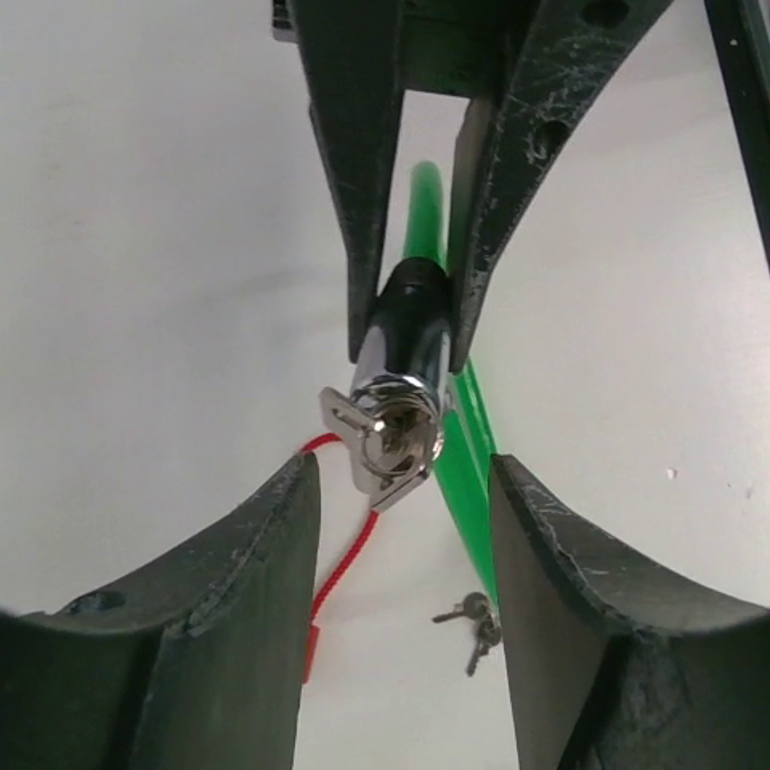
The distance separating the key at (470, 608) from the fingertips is 25cm.
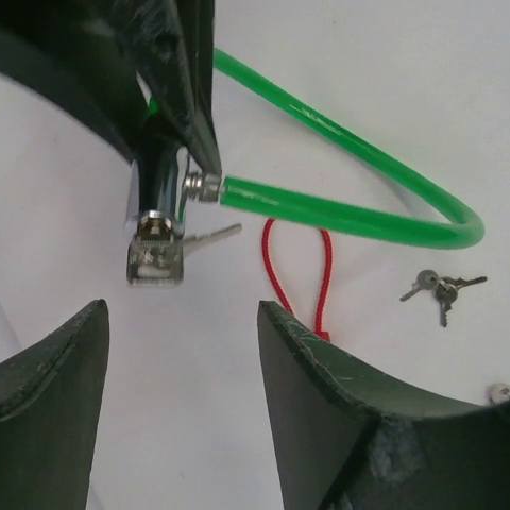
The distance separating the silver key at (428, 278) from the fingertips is 25cm.
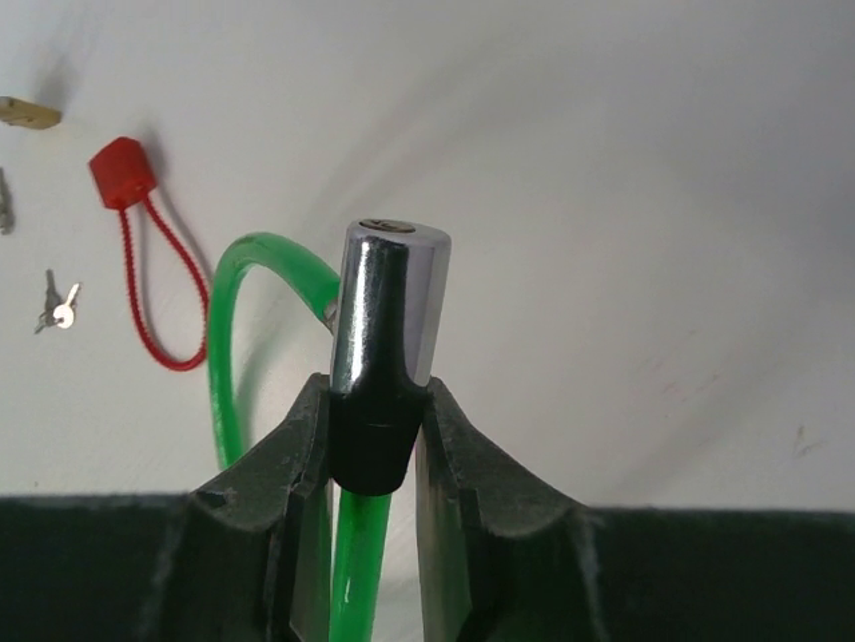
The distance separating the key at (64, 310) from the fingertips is 32cm.
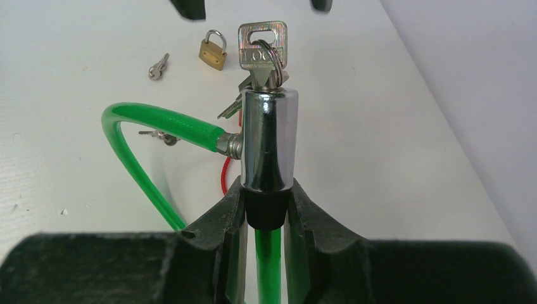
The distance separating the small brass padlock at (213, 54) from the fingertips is 28cm.
